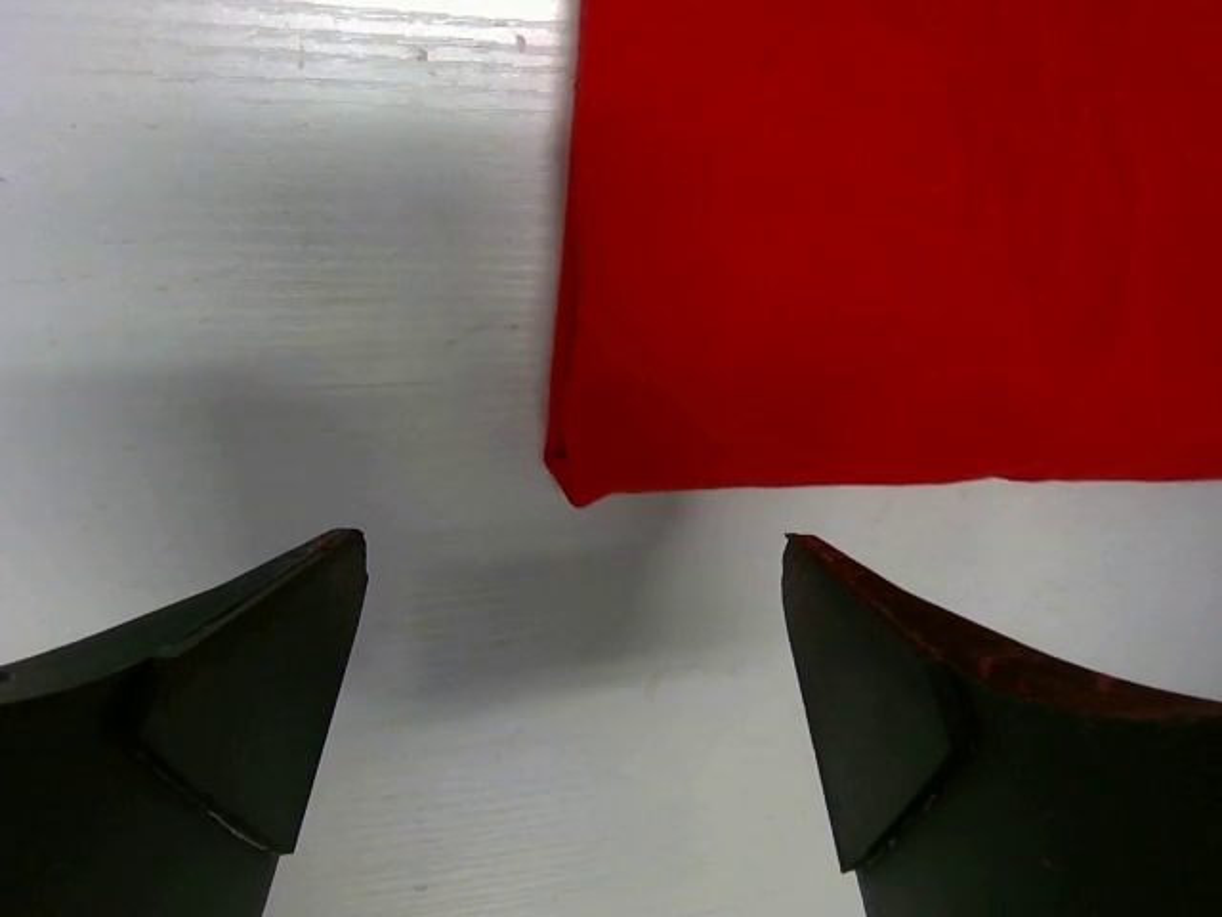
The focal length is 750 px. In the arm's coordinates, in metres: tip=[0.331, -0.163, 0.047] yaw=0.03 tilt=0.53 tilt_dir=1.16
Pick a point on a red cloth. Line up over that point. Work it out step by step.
Red cloth: pixel (888, 239)
Where the gripper would land: (541, 480)
Gap right in the picture ≈ 0.077 m
Gap up in the picture ≈ 0.055 m
Picture right, in the arm's axes = (cos(yaw), sin(yaw)) = (cos(0.03), sin(0.03)) = (1.000, 0.030)
Picture up, in the arm's axes = (-sin(yaw), cos(yaw)) = (-0.030, 1.000)
Move = gap right × picture right + gap up × picture up = 0.077 × (1.000, 0.030) + 0.055 × (-0.030, 1.000) = (0.075, 0.057) m
Target = tip + move = (0.331, -0.163) + (0.075, 0.057) = (0.406, -0.106) m
Length of the move = √(0.075² + 0.057²) = 0.094 m
Lined up already (within 0.02 m)? 0.094 ≥ 0.02, so no
